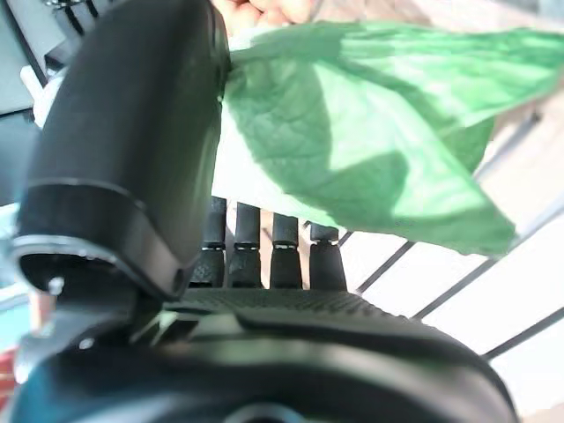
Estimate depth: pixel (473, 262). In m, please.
0.328
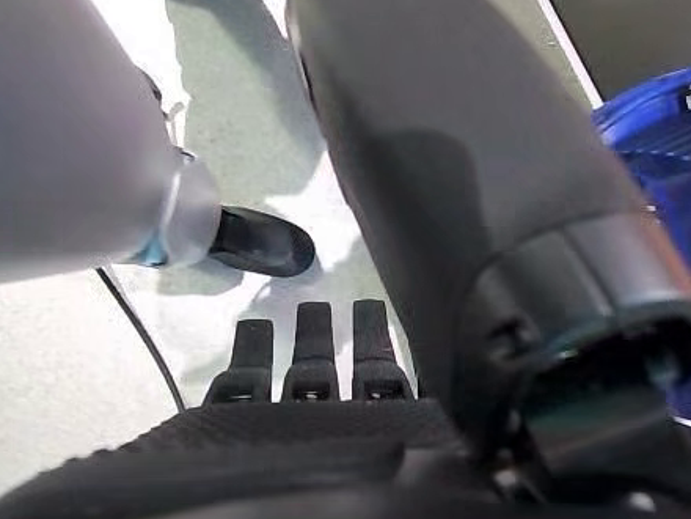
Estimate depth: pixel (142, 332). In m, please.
0.557
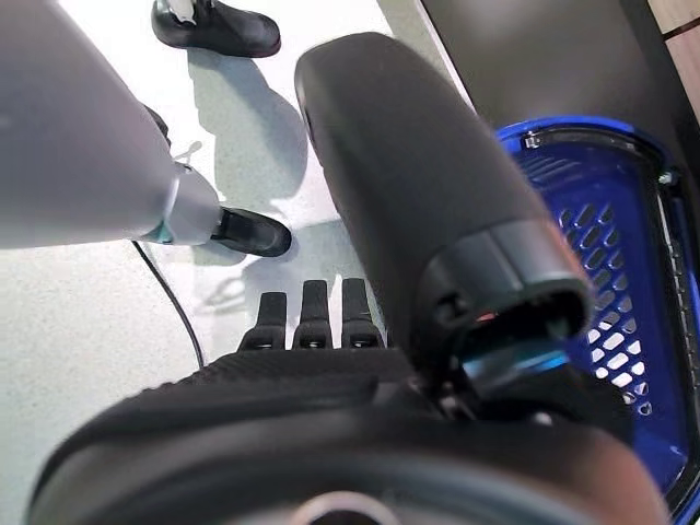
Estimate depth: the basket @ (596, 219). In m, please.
0.392
